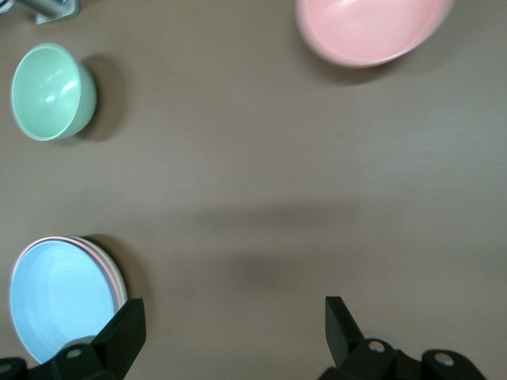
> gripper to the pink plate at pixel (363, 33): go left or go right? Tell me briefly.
Right, I think.
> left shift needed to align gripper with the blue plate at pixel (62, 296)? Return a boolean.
True
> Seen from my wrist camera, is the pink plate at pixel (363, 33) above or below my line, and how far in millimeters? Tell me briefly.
Move 211 millimeters up.
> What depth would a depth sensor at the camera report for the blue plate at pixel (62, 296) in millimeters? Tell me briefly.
456 millimeters or so.
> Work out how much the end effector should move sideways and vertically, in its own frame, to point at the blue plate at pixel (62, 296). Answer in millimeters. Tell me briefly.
You'd move 277 millimeters left and 132 millimeters down.
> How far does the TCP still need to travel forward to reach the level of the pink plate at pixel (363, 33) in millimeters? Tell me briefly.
Around 193 millimeters to go.
